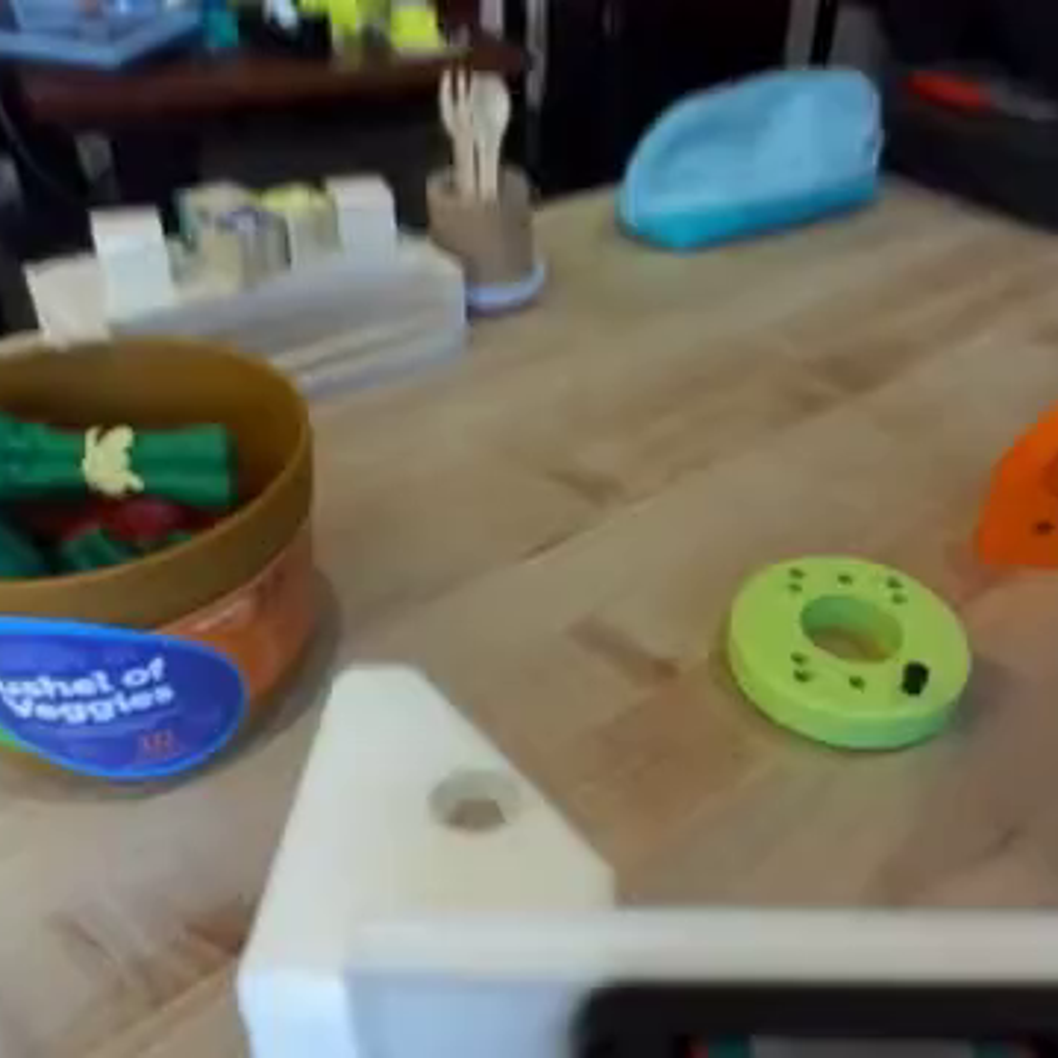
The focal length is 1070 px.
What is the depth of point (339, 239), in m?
0.557
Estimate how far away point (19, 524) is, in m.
0.347
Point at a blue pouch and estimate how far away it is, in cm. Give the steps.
Pixel: (753, 160)
Endpoints: (732, 85), (767, 230)
Size in the image = sqrt((767 - 732)^2 + (230 - 85)^2) = 149 px
True size ≈ 9.8 cm
Distance = focal length * true size / size in the image = 1070 * 9.8 / 149 = 70.4 cm
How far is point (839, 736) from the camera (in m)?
0.369
